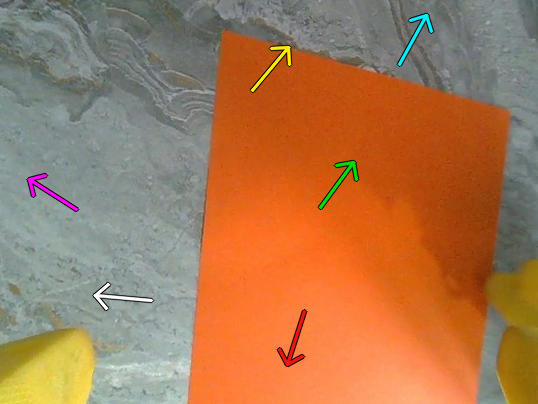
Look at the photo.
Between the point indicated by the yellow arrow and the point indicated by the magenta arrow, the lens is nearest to the point indicated by the magenta arrow.
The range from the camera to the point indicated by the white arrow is 15.5 cm.
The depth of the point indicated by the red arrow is 19.6 cm.
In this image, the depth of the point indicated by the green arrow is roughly 20.2 cm.
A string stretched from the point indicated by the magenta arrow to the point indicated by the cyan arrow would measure 20.6 cm.
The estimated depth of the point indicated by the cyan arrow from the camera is 21.5 cm.
